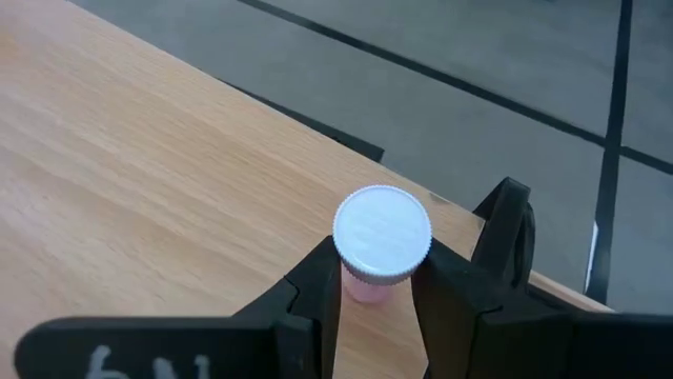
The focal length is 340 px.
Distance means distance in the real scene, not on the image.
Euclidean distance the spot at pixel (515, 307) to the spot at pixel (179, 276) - 121 millimetres
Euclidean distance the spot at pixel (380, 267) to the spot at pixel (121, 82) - 182 millimetres
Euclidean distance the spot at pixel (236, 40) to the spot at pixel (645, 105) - 2087 millimetres
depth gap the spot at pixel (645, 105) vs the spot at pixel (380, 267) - 1608 millimetres
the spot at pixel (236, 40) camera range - 1660 millimetres
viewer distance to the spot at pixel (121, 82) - 182 millimetres
